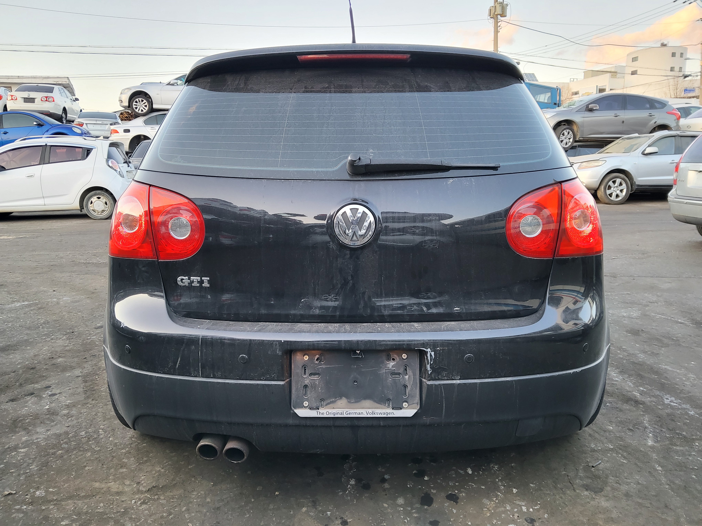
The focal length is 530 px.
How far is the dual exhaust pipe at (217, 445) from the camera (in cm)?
150.9
